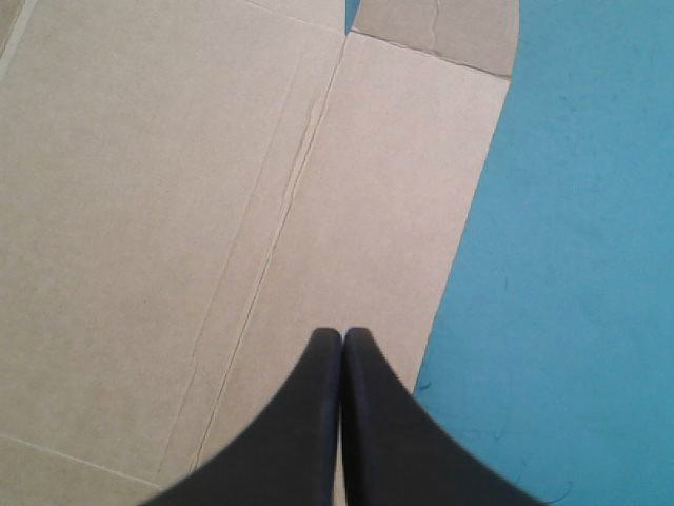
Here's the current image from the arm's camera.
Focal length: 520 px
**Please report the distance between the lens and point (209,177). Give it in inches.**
11.6 inches

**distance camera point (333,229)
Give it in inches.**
11.4 inches

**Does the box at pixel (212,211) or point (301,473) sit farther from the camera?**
the box at pixel (212,211)

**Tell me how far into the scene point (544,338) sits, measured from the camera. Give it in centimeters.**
28.2 centimeters

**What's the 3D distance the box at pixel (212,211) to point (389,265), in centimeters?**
10.3 centimeters

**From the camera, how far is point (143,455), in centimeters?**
27.1 centimeters

